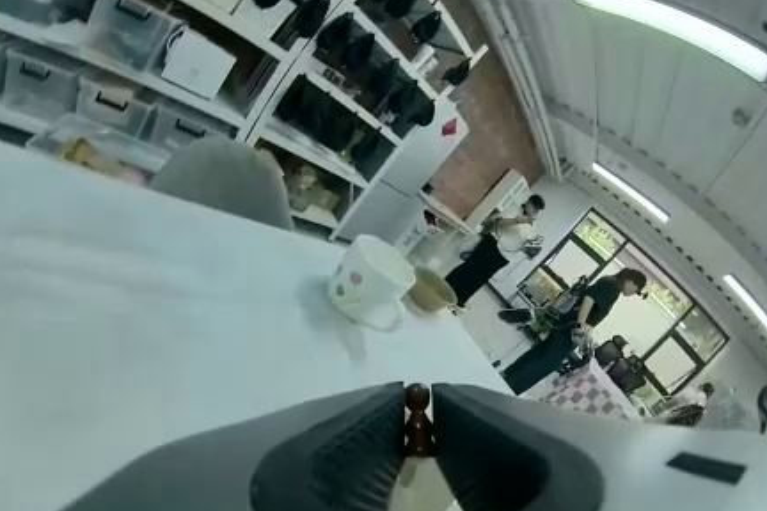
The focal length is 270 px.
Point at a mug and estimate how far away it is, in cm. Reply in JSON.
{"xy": [370, 283], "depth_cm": 34.4}
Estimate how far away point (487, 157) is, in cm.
420.4
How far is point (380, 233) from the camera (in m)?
2.98
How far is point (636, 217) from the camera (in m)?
4.32
